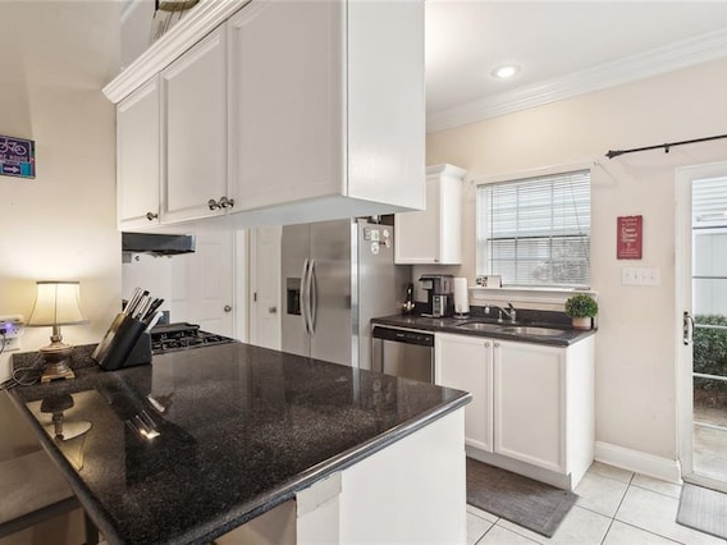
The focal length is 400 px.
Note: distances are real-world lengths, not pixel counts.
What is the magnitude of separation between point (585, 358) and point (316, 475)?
7.97 ft

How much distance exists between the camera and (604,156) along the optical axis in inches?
109

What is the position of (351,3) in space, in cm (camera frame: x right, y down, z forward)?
(-3, -70, 105)

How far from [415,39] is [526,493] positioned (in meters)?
2.53

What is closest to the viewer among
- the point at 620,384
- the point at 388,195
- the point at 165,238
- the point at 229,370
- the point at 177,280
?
the point at 388,195

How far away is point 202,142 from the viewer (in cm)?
147

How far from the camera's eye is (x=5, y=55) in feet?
5.35

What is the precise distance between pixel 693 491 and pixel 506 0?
3.03m

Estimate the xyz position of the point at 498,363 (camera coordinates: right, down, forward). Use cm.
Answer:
(89, 60, 263)

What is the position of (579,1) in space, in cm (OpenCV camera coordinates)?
(113, -141, 207)

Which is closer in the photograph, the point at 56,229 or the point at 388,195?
the point at 388,195

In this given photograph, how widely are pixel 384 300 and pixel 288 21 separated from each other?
2517mm

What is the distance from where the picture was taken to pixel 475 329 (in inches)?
111

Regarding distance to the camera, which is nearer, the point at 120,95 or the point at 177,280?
the point at 120,95

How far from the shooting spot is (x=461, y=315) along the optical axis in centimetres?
335

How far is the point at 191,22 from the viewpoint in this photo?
142cm

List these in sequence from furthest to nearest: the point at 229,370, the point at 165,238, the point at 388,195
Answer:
the point at 165,238, the point at 229,370, the point at 388,195

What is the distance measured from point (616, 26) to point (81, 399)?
10.3 ft

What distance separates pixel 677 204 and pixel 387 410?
247 cm

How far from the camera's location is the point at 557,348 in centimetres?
241

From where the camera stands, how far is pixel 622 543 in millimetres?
1960

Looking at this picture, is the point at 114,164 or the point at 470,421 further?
the point at 470,421

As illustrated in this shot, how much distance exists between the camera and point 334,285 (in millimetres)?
3231
